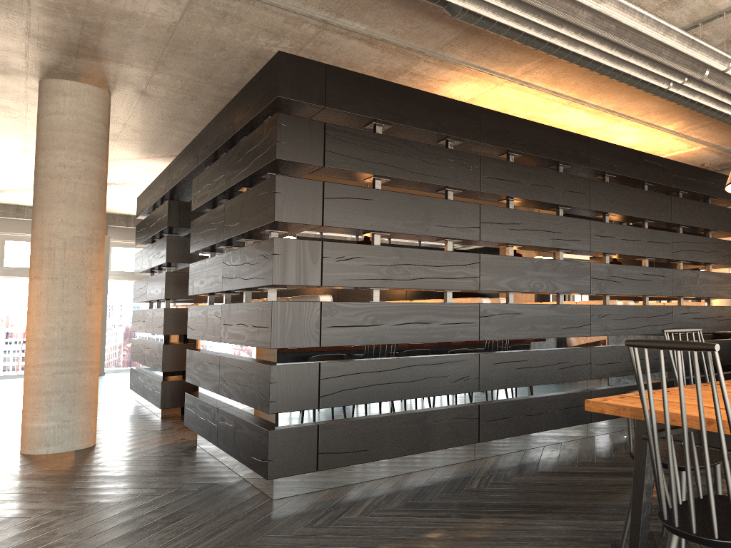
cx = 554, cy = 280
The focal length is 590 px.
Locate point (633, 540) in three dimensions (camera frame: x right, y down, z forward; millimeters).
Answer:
(317, 1026, 2337)

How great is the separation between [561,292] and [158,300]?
15.9 feet

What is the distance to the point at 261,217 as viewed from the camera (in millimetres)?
3800

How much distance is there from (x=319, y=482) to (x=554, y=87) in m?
3.62

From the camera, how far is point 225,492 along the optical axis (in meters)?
3.73

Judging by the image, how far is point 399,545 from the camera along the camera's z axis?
2863mm

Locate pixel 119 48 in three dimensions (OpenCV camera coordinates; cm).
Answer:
(-324, -172, 442)

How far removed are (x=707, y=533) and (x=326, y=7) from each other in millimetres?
3797

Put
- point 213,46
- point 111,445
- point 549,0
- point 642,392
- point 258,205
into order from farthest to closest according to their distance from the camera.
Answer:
point 111,445, point 213,46, point 258,205, point 549,0, point 642,392

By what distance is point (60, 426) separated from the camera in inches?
191

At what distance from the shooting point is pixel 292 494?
3651 millimetres

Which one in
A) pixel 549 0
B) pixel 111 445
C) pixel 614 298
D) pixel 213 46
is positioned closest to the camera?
pixel 549 0

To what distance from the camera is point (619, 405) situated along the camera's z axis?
82.5 inches

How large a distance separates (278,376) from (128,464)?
1945mm

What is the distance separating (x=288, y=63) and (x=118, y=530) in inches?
110

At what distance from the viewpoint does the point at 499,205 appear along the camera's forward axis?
858cm

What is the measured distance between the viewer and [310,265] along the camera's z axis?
3737 mm

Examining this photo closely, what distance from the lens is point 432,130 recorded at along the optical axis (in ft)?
14.3

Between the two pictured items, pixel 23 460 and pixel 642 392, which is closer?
pixel 642 392

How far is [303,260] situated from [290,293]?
6.05 metres

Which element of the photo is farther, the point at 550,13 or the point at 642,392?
the point at 550,13

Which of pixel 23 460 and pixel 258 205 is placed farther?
pixel 23 460

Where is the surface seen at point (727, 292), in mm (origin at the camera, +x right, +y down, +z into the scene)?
(2021, 142, 6900)
